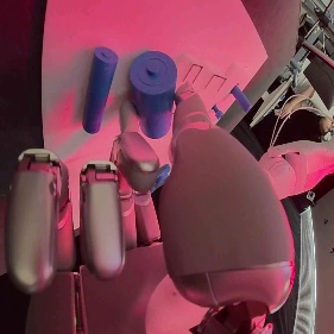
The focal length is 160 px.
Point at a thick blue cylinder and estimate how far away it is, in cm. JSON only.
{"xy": [154, 88], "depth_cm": 10.5}
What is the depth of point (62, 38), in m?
0.063
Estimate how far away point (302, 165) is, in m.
0.322
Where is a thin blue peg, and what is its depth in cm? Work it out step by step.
Position in the image: (99, 88)
Edges: (89, 133), (107, 48)
Span in the image = sqrt((107 - 89)^2 + (133 - 48)^2) = 87 px
Real span: about 4.8 cm
Depth = focal length * real span / span in the image = 160 * 4.8 / 87 = 8.8 cm
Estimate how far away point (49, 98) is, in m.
0.080
